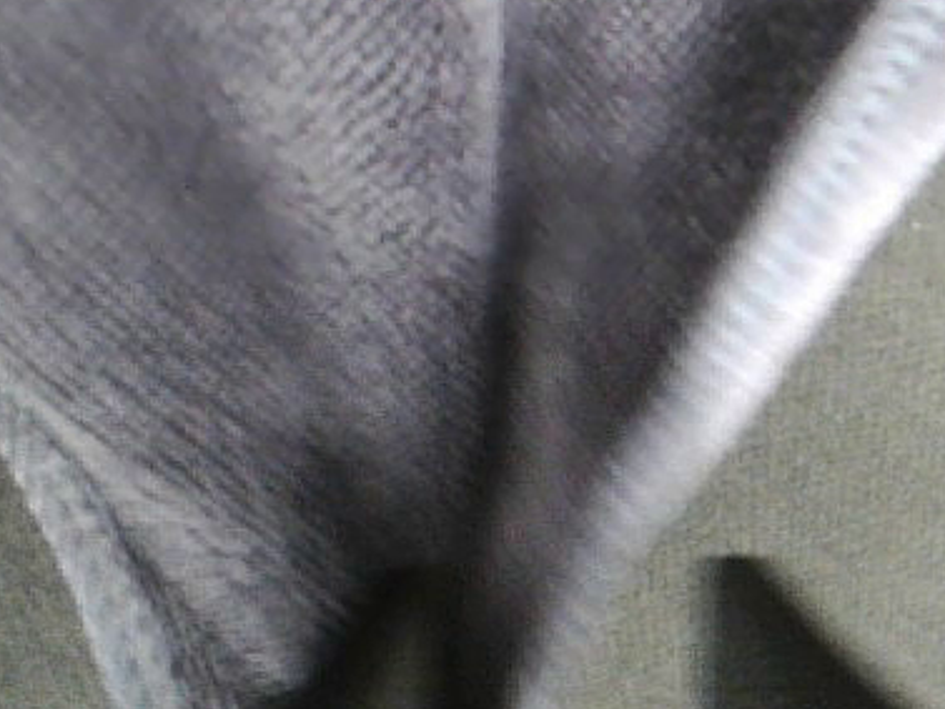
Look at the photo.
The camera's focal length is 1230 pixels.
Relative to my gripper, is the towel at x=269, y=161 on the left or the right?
Left.

